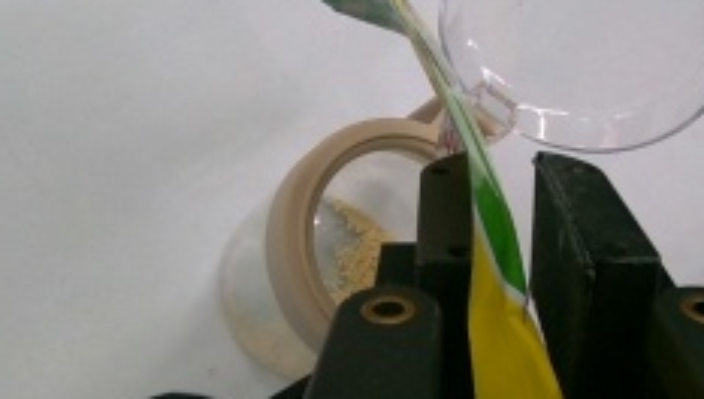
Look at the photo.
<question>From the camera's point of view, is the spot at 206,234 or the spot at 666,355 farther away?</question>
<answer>Farther: the spot at 206,234</answer>
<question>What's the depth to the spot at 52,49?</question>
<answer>Its depth is about 26.8 centimetres.</answer>
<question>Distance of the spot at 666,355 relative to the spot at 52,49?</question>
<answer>25.9 centimetres</answer>
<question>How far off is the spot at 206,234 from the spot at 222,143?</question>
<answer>3.9 centimetres or so.</answer>
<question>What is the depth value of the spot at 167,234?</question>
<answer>Roughly 26.5 centimetres.</answer>
